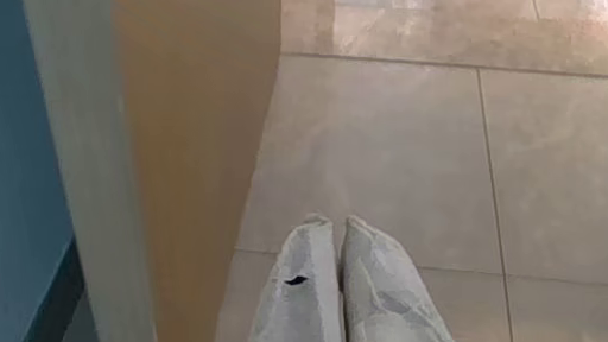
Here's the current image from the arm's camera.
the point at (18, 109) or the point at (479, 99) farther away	the point at (479, 99)
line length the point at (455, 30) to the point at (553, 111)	0.4 m
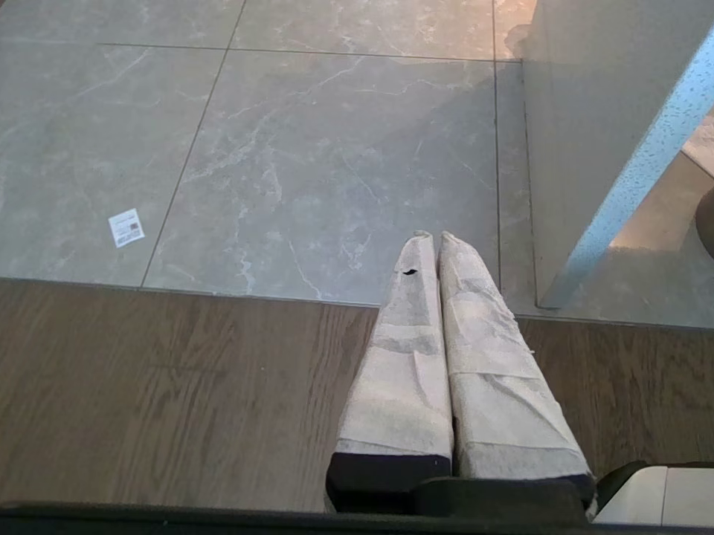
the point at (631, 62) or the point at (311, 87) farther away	the point at (311, 87)
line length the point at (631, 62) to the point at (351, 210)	0.5 m
